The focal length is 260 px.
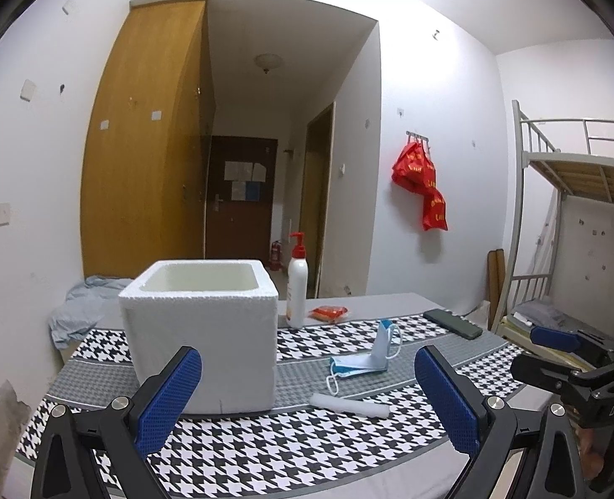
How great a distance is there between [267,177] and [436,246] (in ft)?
9.51

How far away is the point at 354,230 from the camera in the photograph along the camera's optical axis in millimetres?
1835

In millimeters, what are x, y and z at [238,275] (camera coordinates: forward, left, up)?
(399, 110, -41)

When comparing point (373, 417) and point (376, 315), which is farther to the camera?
point (376, 315)

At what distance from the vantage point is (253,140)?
3760mm

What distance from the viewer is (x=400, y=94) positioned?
4.848 ft

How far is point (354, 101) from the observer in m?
1.81

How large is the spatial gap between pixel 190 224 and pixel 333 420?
247.0 cm

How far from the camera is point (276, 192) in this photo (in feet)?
13.15

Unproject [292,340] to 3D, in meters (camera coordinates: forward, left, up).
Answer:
(0.480, 0.028, -0.176)

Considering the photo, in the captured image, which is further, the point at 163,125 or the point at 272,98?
the point at 272,98

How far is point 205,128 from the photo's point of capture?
2.75 metres

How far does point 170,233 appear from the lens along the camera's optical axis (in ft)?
5.10

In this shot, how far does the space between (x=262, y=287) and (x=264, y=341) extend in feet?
0.20

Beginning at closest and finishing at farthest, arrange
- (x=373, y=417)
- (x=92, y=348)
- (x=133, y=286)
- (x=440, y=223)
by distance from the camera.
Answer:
1. (x=133, y=286)
2. (x=373, y=417)
3. (x=92, y=348)
4. (x=440, y=223)

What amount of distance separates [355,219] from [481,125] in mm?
1540

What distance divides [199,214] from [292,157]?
1538 millimetres

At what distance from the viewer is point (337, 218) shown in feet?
6.91

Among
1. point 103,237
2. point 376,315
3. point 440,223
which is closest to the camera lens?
point 376,315

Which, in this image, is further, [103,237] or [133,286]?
[103,237]

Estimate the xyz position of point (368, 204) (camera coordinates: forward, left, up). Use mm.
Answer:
(1646, -404, 299)

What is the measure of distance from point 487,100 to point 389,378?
2.69 meters

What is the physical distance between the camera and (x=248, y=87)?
288.7cm
